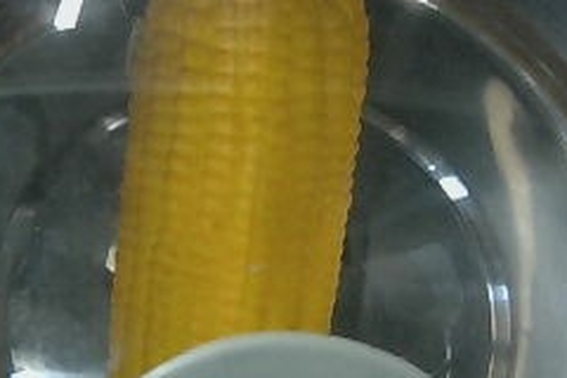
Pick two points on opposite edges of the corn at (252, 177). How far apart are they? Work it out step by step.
Physical size ≈ 4.9 cm
Edge pixels: (125, 167), (353, 186)
Apparent size = sqrt((353 - 125)^2 + (186 - 167)^2) = 229 px
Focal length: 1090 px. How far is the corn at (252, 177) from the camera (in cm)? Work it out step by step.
Depth = focal length * physical size / apparent size = 1090 * 4.9 / 229 = 23.3 cm
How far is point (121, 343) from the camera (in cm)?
24.0
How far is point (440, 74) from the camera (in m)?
0.272
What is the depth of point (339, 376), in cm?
15.0
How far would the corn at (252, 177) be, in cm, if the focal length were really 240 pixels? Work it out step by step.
Depth = focal length * physical size / apparent size = 240 * 4.9 / 229 = 5.1 cm
